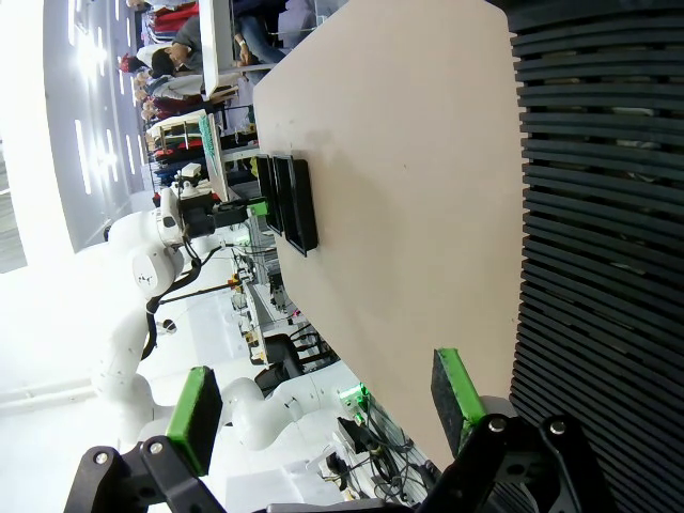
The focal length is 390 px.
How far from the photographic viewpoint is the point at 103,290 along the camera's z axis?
12.863 ft

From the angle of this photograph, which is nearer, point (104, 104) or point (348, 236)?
point (348, 236)

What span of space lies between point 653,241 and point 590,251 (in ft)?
0.137

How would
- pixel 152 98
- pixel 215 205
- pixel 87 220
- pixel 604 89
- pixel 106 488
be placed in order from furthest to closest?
pixel 152 98, pixel 87 220, pixel 215 205, pixel 604 89, pixel 106 488

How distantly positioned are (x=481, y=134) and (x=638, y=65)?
0.488ft

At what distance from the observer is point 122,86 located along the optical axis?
598.8 centimetres

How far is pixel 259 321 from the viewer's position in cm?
264.1

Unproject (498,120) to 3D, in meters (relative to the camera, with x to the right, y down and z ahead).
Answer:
(0.110, -0.103, 0.247)

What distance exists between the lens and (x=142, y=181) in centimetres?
665.7

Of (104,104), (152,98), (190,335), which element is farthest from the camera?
(104,104)

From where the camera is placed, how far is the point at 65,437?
3.268 metres

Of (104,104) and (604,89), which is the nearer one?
(604,89)

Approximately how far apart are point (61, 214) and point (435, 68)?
4.614 m

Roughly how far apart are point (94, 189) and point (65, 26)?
2527 millimetres

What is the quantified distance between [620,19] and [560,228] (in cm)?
12.4

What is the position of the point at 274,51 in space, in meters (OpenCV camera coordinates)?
(-0.497, -1.503, 2.406)

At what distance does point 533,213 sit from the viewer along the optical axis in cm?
22.2

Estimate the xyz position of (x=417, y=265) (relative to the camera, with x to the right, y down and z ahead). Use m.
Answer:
(0.078, 0.001, 0.406)

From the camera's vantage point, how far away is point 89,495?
0.069m

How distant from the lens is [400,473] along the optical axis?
3.249 feet

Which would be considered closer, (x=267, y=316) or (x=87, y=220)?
(x=267, y=316)

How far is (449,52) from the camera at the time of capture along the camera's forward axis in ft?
0.884

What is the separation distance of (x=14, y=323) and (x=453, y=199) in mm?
5183
